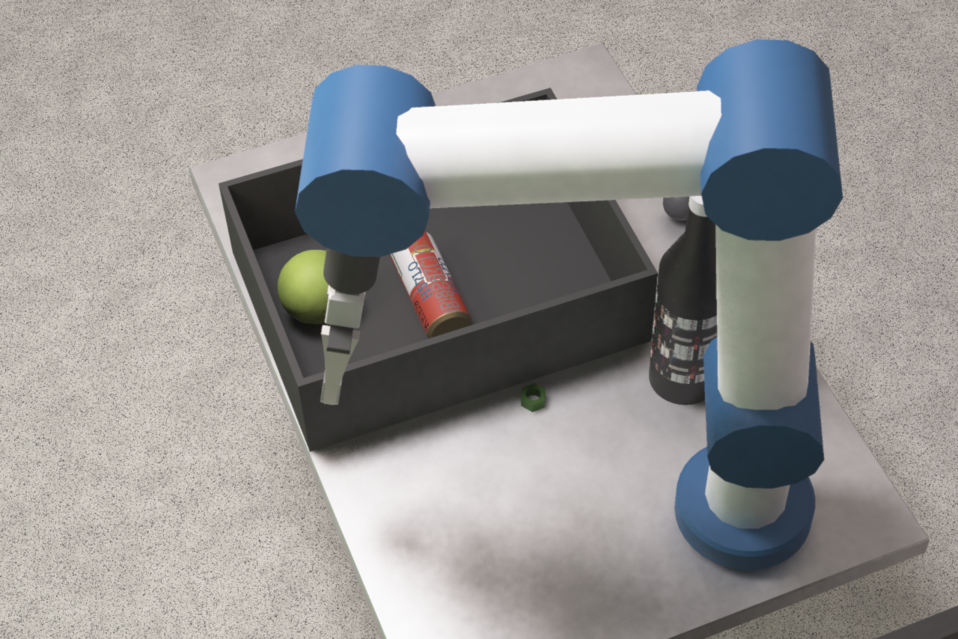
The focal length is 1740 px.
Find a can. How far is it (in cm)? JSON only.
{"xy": [431, 288], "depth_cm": 192.9}
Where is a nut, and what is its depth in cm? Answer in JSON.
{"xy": [533, 391], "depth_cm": 190.0}
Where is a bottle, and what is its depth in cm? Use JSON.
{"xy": [685, 310], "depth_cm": 176.5}
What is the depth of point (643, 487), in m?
1.830
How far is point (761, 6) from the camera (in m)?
3.247
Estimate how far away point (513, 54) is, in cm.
318.2
